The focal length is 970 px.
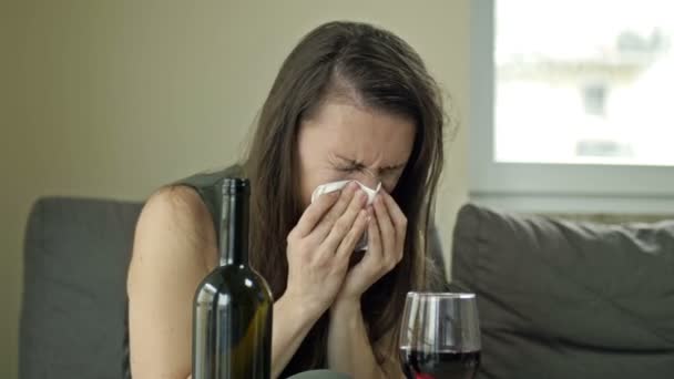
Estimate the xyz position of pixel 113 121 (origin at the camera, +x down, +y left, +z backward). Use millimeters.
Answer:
(-173, 566, -2455)

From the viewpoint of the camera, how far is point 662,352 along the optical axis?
220cm

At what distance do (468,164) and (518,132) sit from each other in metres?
0.22

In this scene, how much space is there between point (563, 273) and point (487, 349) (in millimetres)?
251

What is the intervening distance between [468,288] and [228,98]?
795 millimetres

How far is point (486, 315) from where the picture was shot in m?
2.17

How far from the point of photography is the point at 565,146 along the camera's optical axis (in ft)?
9.29

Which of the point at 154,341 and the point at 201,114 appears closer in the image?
the point at 154,341

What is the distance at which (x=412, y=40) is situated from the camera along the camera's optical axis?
102 inches

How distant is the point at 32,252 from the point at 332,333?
83 centimetres

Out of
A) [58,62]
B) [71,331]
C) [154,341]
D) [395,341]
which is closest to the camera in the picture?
[154,341]

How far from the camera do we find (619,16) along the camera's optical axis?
9.35 feet

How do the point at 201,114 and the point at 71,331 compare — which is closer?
the point at 71,331

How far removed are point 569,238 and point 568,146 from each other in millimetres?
651

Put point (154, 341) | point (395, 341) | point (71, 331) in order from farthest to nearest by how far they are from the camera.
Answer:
point (71, 331) → point (395, 341) → point (154, 341)

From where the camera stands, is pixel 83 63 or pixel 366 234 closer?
pixel 366 234

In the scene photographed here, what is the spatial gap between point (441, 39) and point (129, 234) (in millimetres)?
1015

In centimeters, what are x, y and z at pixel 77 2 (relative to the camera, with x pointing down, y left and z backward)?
(-47, 66, -246)

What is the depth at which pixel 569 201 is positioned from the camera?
277cm

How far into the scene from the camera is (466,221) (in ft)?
7.30

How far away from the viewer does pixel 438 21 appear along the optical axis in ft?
8.52

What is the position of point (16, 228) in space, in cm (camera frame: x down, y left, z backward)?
(10, 80, -242)

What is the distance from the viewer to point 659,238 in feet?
7.44
